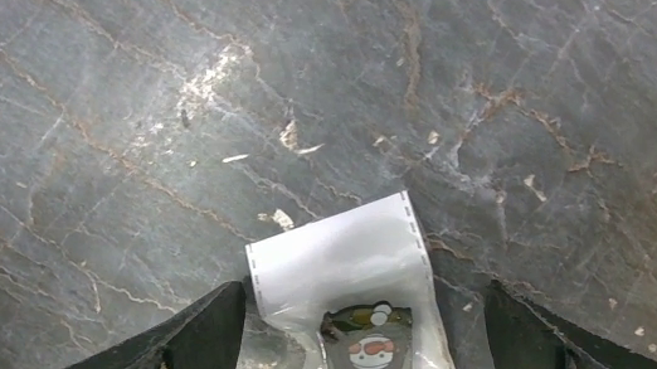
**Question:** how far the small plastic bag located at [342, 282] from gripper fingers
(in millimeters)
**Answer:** It measures 7 mm.

